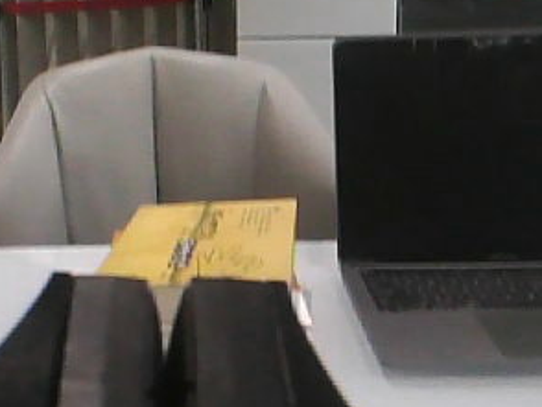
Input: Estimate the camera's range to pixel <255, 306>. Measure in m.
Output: Maybe 0.109 metres.
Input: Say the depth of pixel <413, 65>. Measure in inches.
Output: About 32.8 inches.
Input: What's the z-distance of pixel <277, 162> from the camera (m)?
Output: Looks like 1.158 metres.
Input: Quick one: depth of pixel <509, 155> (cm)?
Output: Somewhere near 84.8 centimetres.
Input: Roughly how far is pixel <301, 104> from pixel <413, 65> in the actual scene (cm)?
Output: Roughly 37.0 centimetres in a straight line.
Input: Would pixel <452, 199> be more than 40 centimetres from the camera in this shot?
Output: Yes
